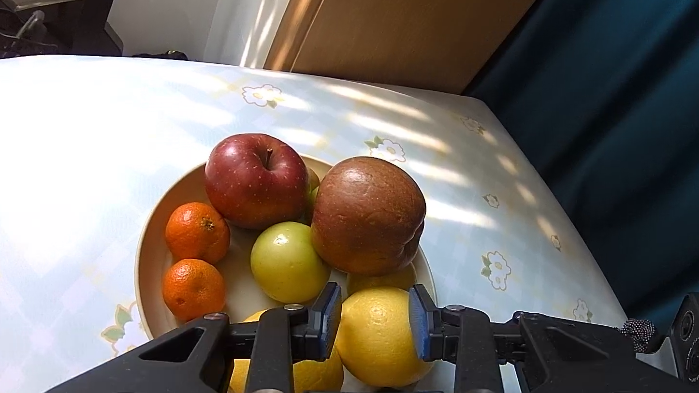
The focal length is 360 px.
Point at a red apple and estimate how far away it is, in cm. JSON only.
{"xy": [255, 181], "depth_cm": 19.5}
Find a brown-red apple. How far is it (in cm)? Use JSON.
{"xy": [369, 215], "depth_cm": 17.0}
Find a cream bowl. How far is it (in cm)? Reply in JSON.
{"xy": [149, 247], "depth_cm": 17.3}
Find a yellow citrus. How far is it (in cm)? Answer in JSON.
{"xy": [381, 339], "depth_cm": 16.5}
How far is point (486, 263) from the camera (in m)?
0.340
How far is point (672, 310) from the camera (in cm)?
40.6
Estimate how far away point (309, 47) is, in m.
0.400
